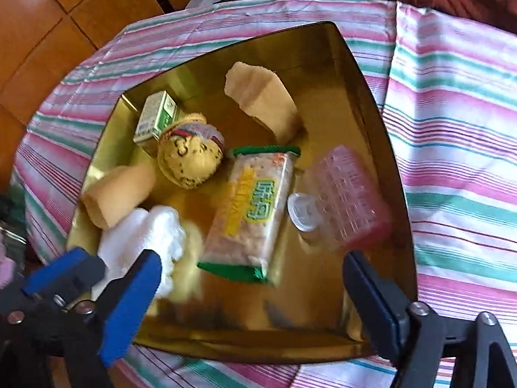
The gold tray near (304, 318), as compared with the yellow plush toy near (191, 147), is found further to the right in the image.
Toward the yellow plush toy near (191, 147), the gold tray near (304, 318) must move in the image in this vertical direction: up.
